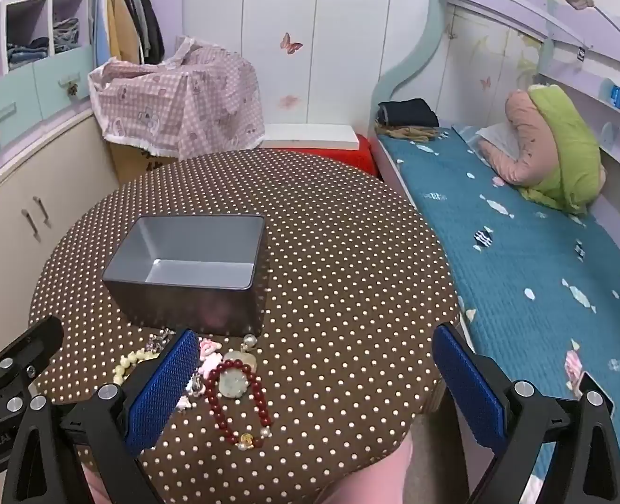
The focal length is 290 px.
**Given the surface at 492,58 and the surface at 529,154, return the one closer to the camera.**
It looks like the surface at 529,154 is nearer.

**Depth of the surface at 392,36 from the viewer?**
It's about 1.27 m away.

**Find the real distance, not the image one, between the surface at 423,401 and the surface at 392,36.**
Best guess: 1.76 m.

**which one is more distant the surface at 507,83 or the surface at 399,259**
The surface at 507,83 is the more distant one.

